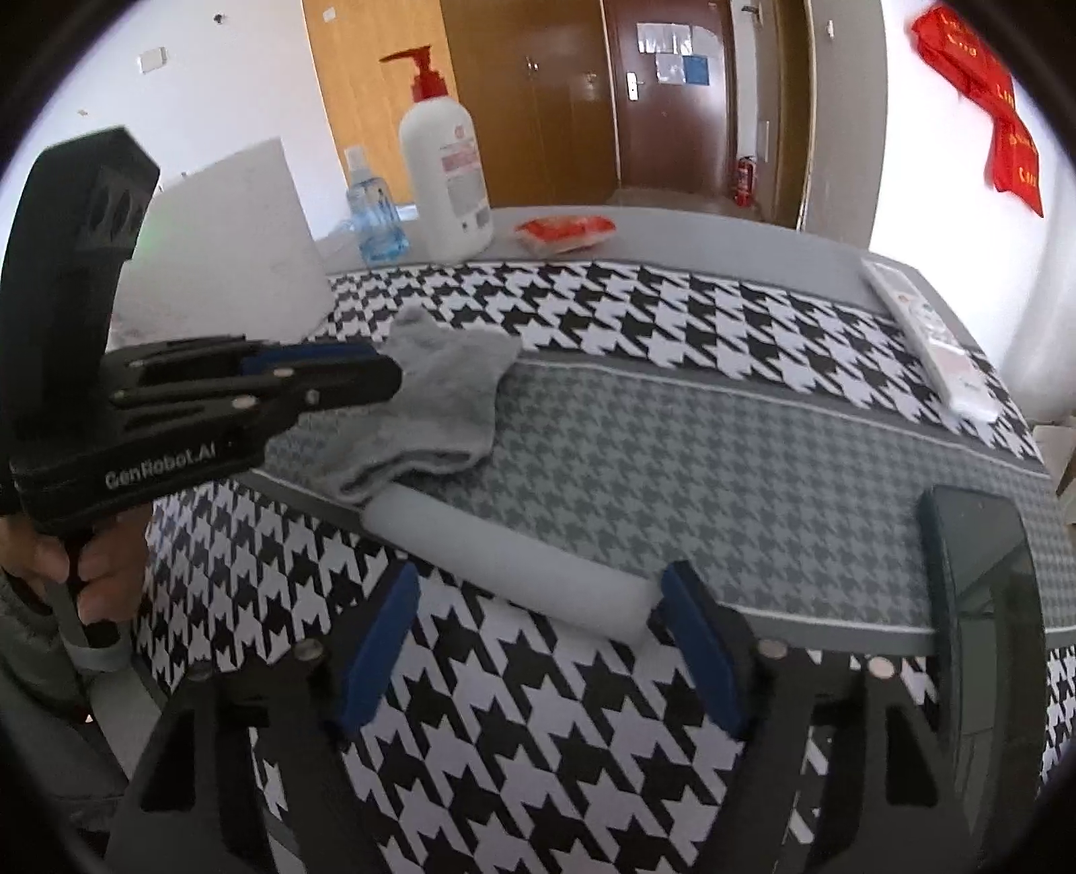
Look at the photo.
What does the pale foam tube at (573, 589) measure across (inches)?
Approximately 0.8 in.
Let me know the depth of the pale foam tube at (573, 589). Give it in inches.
Approximately 4.6 in.
